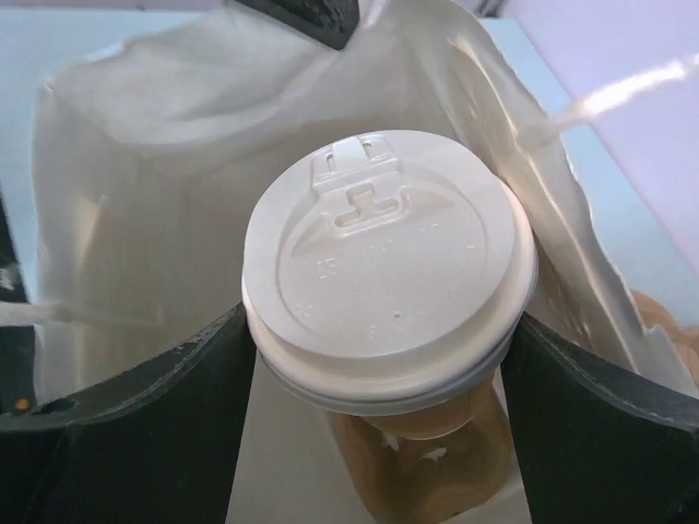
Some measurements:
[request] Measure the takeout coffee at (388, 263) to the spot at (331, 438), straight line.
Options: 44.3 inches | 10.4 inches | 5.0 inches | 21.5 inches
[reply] 10.4 inches
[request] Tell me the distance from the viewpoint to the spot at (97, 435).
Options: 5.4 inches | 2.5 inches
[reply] 2.5 inches
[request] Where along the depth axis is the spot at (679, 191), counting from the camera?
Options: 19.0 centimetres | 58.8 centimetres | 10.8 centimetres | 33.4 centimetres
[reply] 58.8 centimetres
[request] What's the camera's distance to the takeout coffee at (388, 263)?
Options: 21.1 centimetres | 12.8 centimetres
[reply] 12.8 centimetres
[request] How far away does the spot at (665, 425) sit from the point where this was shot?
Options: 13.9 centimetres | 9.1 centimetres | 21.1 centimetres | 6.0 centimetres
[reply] 6.0 centimetres
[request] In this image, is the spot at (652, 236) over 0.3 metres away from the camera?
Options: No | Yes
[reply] Yes
